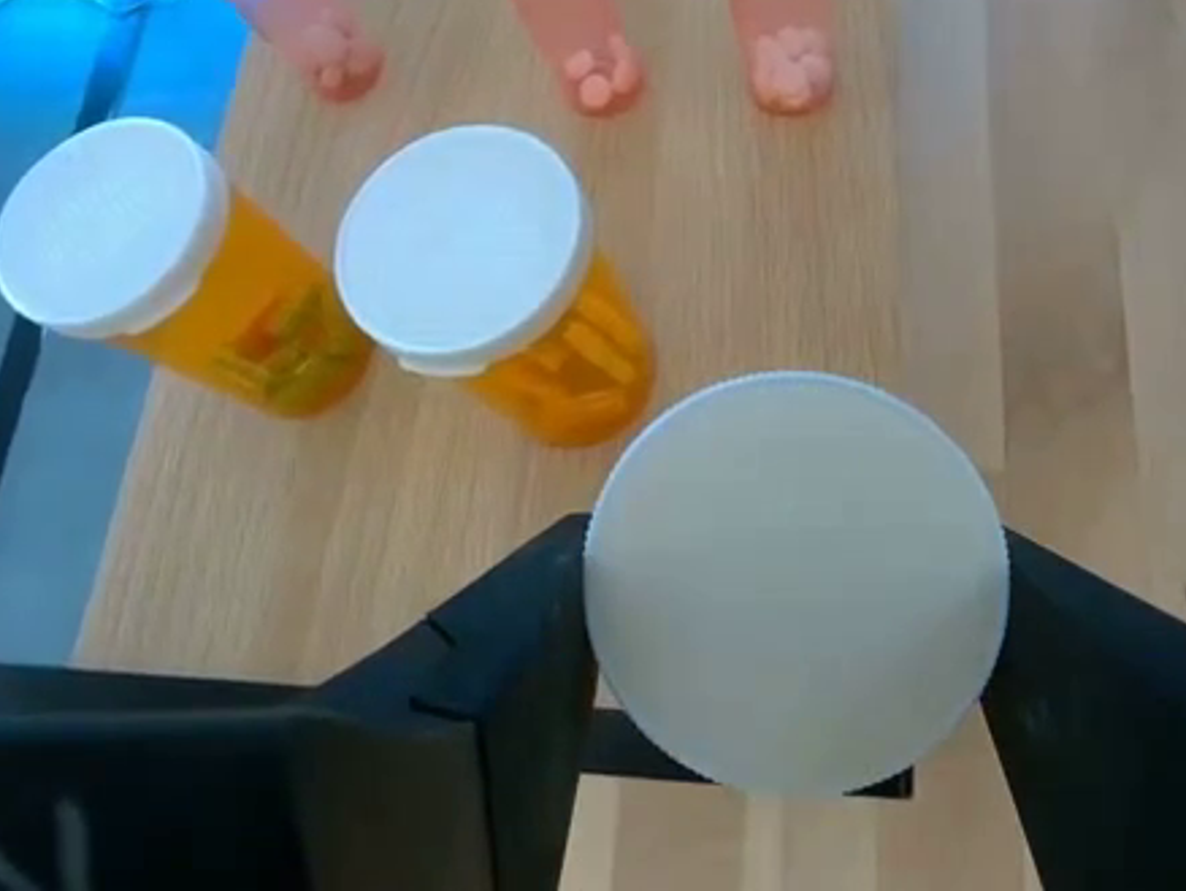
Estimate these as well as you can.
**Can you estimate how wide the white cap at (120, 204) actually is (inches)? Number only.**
1.8

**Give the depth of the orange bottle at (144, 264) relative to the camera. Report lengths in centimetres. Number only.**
16.8

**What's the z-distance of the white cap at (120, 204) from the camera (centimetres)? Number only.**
17.2

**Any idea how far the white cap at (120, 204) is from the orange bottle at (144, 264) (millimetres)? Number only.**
15

